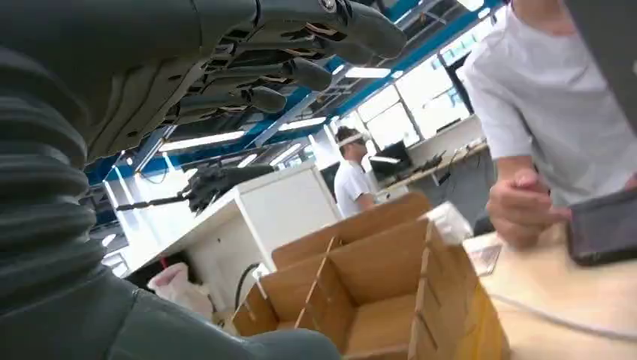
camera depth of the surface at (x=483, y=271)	14.6 inches
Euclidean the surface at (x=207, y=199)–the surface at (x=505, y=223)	20.3 inches
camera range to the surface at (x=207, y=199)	25.1 inches
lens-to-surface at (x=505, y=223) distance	14.2 inches
